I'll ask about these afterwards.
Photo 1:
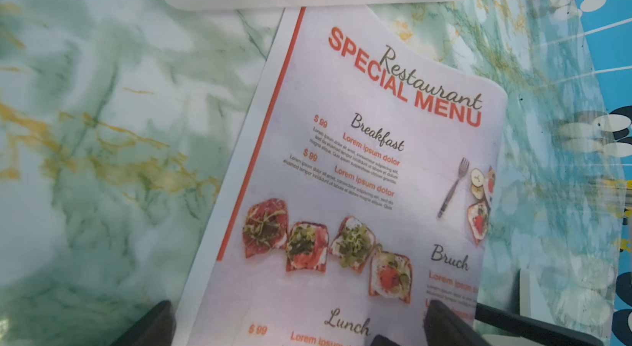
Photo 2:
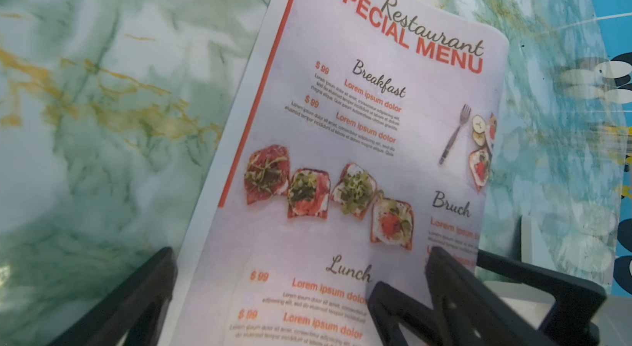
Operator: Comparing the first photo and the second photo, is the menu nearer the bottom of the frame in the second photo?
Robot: no
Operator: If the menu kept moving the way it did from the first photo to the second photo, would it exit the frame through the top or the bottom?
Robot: the top
